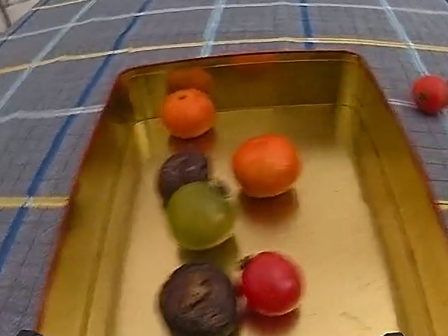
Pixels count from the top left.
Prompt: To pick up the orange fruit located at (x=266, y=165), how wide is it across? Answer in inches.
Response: 1.5in.

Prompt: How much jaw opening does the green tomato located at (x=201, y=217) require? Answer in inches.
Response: 1.3in.

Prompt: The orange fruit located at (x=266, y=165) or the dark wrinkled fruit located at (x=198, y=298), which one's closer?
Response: The dark wrinkled fruit.

